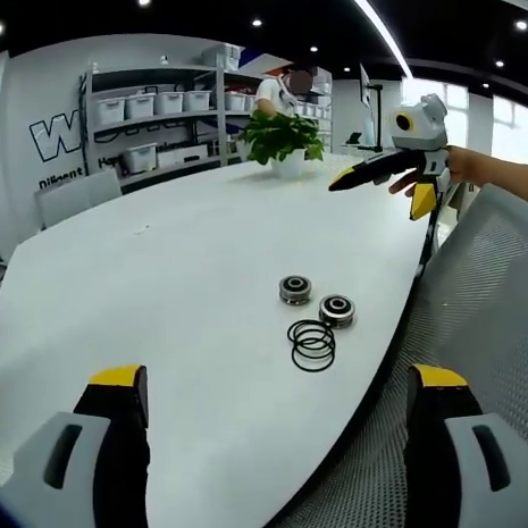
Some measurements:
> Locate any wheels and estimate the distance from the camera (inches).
(x=295, y=287), 12 inches
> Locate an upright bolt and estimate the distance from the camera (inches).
not in frame
